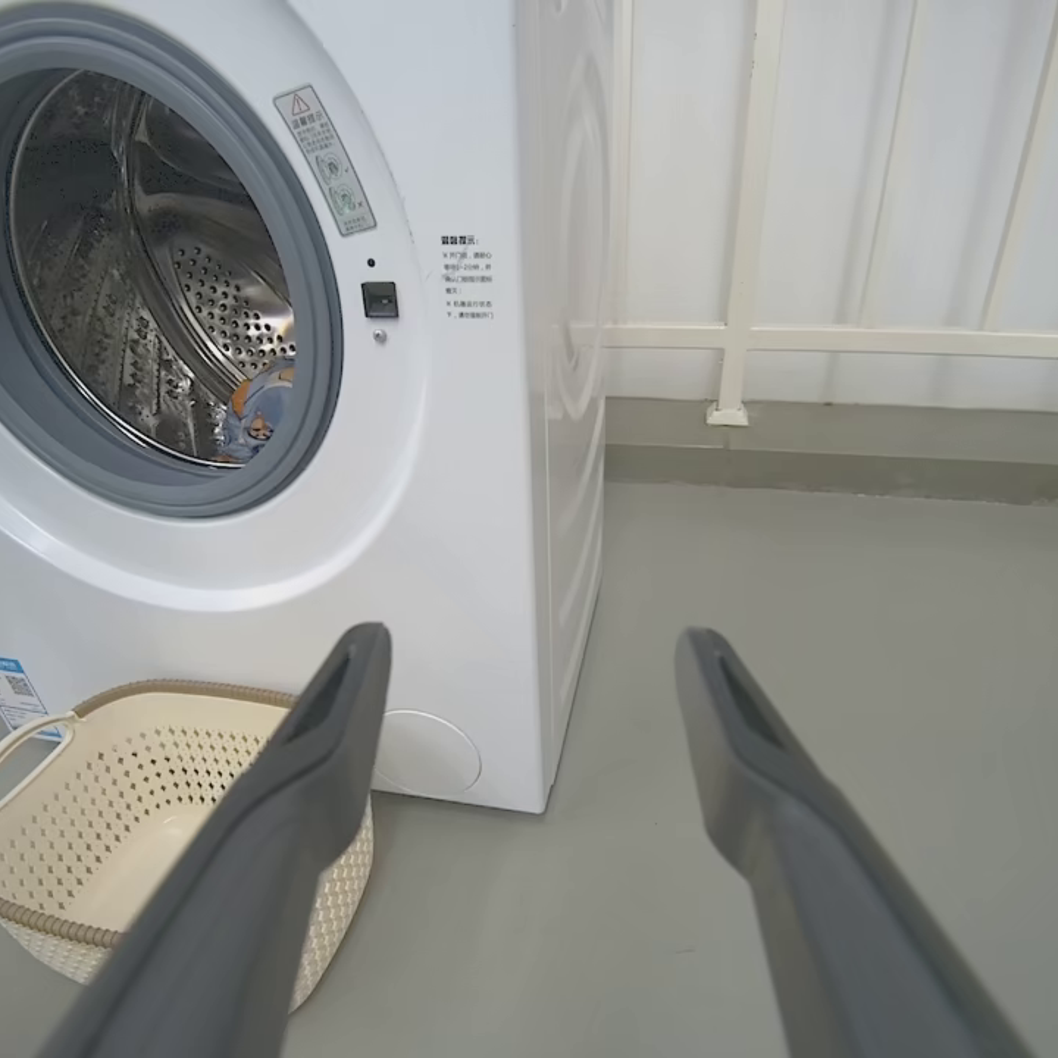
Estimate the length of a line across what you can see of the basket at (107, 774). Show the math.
Physical size: about 22.1 cm
Edge pixels: (0, 921), (176, 681)
Size in pixels = sqrt((176 - 0)^2 + (921 - 681)^2) = 298 px
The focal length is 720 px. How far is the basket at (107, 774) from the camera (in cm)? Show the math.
Depth = focal length * physical size / size in pixels = 720 * 22.1 / 298 = 53.4 cm
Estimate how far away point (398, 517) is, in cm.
49.4
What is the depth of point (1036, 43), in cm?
94.5
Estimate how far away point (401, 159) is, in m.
0.38
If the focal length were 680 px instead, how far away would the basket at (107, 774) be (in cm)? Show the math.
Depth = focal length * physical size / size in pixels = 680 * 22.1 / 298 = 50.4 cm
